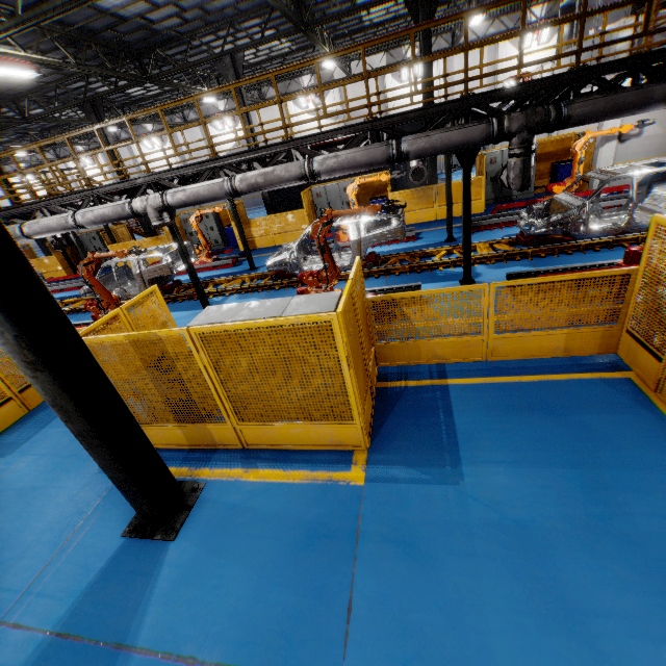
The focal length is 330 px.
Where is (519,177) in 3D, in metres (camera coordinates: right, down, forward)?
(3.92, -3.27, 6.99)

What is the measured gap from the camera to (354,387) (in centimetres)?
434

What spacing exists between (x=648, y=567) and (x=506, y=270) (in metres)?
7.45

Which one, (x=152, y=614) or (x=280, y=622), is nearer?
(x=280, y=622)

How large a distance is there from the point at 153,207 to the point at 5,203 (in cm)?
4480

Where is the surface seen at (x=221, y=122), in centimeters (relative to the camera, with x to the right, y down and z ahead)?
(-976, -1839, 2906)

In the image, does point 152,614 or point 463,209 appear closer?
point 152,614

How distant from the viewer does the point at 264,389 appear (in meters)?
4.84

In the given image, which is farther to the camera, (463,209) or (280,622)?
(463,209)

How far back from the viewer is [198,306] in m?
11.6

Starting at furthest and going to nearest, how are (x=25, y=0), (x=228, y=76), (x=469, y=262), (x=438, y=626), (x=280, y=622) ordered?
(x=228, y=76) > (x=25, y=0) > (x=469, y=262) > (x=280, y=622) > (x=438, y=626)

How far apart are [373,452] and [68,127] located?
3293 centimetres

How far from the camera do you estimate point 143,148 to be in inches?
1254

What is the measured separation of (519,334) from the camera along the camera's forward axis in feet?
18.6

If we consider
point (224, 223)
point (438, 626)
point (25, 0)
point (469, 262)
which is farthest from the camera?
point (224, 223)

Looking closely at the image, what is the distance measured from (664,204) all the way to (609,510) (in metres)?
9.61

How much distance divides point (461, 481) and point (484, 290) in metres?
2.93

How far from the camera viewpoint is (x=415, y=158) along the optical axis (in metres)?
7.25

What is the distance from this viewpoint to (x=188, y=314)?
11.1 m

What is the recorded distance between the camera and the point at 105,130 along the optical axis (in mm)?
16844

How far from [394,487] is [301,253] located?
9.56 m

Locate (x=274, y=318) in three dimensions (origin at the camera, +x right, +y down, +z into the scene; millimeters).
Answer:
(-703, -168, 3984)

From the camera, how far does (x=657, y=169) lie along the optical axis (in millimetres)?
8000
